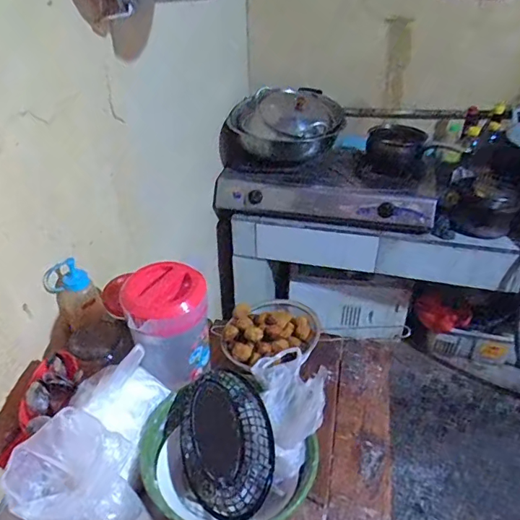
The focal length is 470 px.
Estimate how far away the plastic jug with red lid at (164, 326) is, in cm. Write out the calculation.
Endpoints: (172, 261), (172, 391)
Physical size ≈ 20.6 cm
Size in pixels = 391 - 261 = 130 px
Depth = focal length * physical size / size in pixels = 470 * 20.6 / 130 = 74.5 cm
